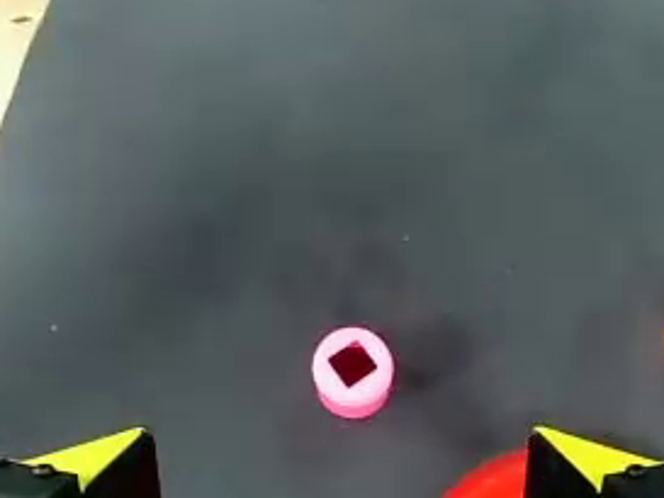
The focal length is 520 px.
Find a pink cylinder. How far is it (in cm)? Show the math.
Location: (353, 375)
Edge pixels: (312, 372), (395, 372)
Span in pixels = 395 - 312 = 83 px
Real span ≈ 3.6 cm
Depth = focal length · real span / span in pixels = 520 · 3.6 / 83 = 22.6 cm
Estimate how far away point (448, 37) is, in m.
0.37
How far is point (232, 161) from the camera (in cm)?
32.7
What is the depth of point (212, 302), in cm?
29.0
